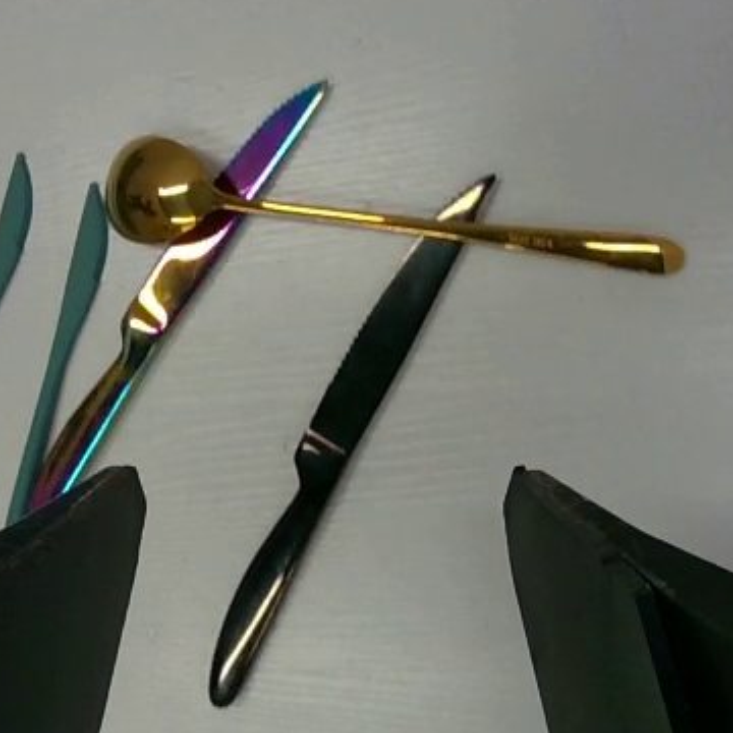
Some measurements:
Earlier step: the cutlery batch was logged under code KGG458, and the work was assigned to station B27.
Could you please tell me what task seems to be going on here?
The gripper seems to be getting ready to pick up or sort cutlery lying on a pale surface.
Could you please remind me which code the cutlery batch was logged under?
KGG458
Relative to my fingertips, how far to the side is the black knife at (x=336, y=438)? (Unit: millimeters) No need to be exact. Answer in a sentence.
It comes to 6 millimetres right.
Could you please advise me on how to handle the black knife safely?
Grasp it by its smooth handle and keep clear of the serrated edge.
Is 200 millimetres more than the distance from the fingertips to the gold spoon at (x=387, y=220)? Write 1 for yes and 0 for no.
1
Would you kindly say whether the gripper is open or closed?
It is open.
